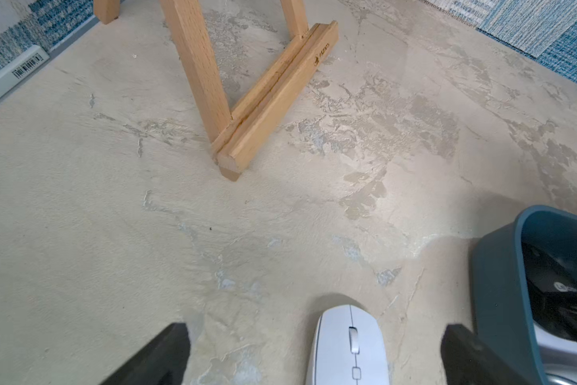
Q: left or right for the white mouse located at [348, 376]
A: Right
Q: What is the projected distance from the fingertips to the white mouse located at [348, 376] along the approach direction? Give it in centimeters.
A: 4.2 centimeters
